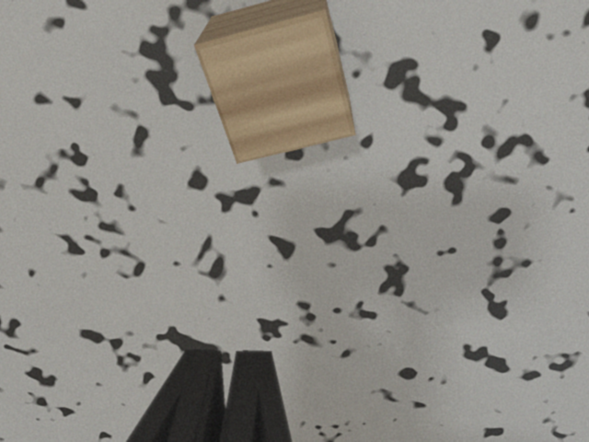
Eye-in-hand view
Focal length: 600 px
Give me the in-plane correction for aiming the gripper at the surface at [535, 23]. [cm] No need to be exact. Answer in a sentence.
In the wrist camera view, aligning the jaws with the surface at [535, 23] takes a move of 6 cm to the right and 3 cm up.
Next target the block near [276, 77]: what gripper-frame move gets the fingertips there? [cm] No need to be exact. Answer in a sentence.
Along the gripper's own axes, the block near [276, 77] is offset from the fingertips by 0 cm to the right, 2 cm up and 7 cm forward.
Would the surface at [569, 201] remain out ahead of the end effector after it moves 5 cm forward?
yes
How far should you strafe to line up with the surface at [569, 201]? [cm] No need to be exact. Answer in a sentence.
The left-right offset of the surface at [569, 201] with respect to the end effector is 8 cm to the right.
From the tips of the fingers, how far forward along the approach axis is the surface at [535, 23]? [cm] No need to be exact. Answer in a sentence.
The approach-axis offset between the TCP and the surface at [535, 23] is 9 cm.
